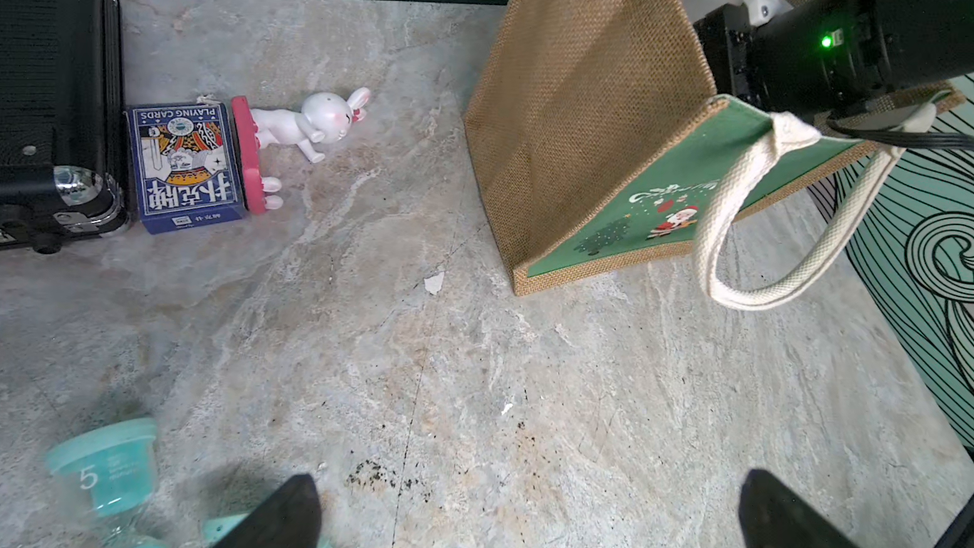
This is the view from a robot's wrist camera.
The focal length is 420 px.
In the tool frame, the canvas bag at [606, 137] is offset from the fingertips by 4.7 centimeters to the right, 2.9 centimeters up and 18.9 centimeters forward.
In its own frame, the gripper should go toward the small figurine at [326, 116] by 16.2 centimeters to the left and 2.2 centimeters up.
Projected onto the approach axis, the distance from the fingertips to the small figurine at [326, 116] comes to 28.3 centimeters.
